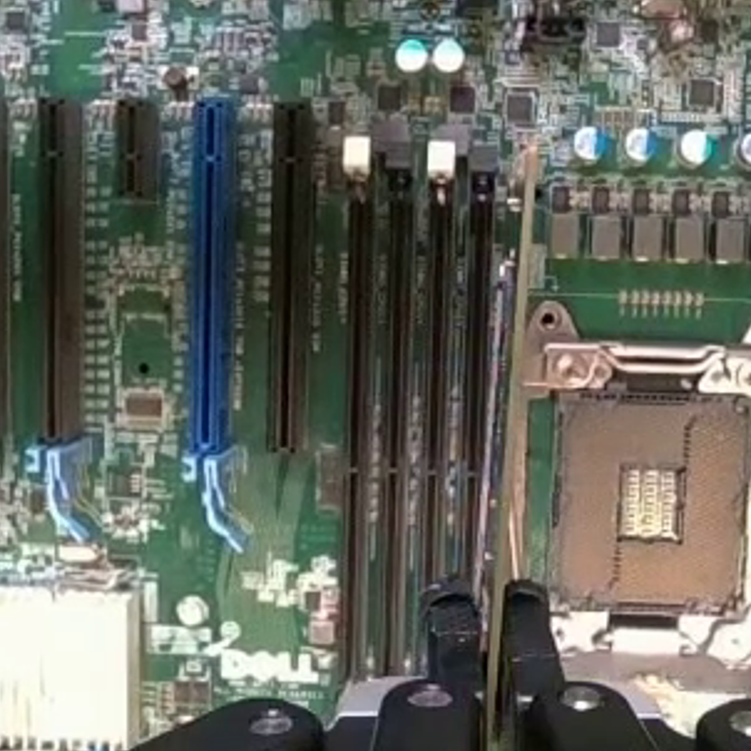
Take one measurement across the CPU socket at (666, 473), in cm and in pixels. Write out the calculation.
Physical size ~ 8.3 cm
Endpoints: (660, 341), (676, 659)
Size in pixels = sqrt((676 - 660)**2 + (659 - 341)**2) = 318 px
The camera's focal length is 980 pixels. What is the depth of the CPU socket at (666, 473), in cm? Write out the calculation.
Distance from the camera = focal length * physical size / size in pixels = 980 * 8.3 / 318 = 25.6 cm
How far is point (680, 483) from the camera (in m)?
0.254
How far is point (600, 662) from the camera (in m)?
0.254
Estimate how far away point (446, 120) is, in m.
0.252
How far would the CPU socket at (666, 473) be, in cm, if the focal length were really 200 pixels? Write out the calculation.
Distance from the camera = focal length * physical size / size in pixels = 200 * 8.3 / 318 = 5.2 cm
